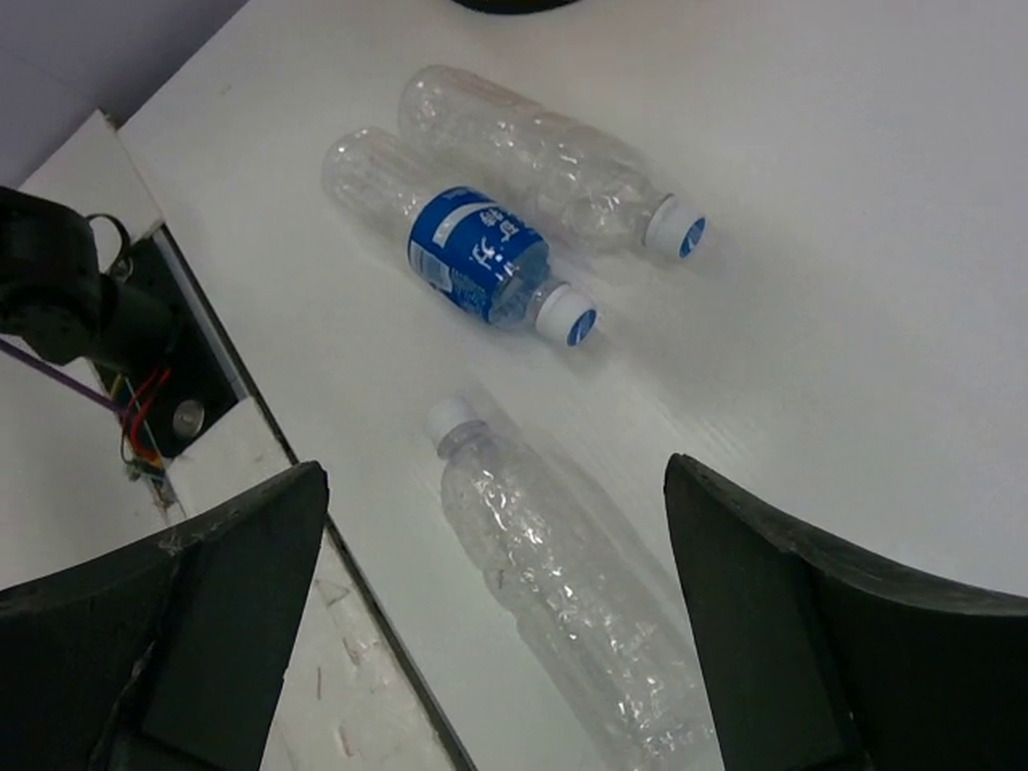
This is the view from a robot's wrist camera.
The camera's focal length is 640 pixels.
Q: Of the two upright gridlines in a rule-of-thirds overlay, which one, left or right, is closer to the white cap seen at (x=677, y=228)? Return JSON.
A: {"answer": "right"}
Q: Would the NumPy slice img[:, img.shape[1] // 2:] include the white cap seen at (x=677, y=228)? Return JSON.
A: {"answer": "yes"}
